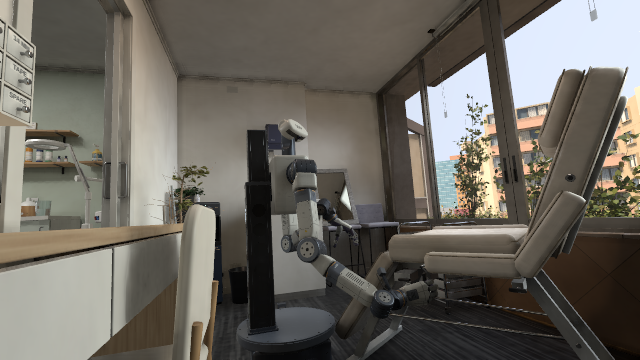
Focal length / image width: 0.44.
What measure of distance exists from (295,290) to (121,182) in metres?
1.662

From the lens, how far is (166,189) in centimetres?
262.2

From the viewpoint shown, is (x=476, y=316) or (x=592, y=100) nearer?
(x=592, y=100)

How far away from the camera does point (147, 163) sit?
82.61 inches

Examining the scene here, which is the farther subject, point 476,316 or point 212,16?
point 212,16

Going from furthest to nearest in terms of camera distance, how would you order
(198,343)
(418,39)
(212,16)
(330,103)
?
(330,103), (418,39), (212,16), (198,343)

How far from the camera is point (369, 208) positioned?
12.122 ft

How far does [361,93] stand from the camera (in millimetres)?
3980

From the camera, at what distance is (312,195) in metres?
1.218

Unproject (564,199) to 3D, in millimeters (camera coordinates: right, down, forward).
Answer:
(735, 59, 890)

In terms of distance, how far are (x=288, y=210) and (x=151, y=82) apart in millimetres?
1703

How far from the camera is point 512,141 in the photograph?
2072 millimetres

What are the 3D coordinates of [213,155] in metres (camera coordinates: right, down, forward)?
(-1.158, -0.266, 3.222)

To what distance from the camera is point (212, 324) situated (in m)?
0.727

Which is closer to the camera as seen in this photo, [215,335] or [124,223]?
[124,223]

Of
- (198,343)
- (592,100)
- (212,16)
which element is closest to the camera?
(198,343)

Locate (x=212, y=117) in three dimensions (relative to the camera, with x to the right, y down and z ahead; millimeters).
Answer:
(-1187, -690, 3272)

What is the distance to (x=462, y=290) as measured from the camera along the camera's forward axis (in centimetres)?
215.3

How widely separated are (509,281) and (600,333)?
540mm

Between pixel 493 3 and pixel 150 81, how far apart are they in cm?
262.1

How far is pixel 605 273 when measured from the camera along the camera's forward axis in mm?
1501

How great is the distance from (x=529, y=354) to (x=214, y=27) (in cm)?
304.9

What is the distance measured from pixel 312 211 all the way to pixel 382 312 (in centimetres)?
44.0
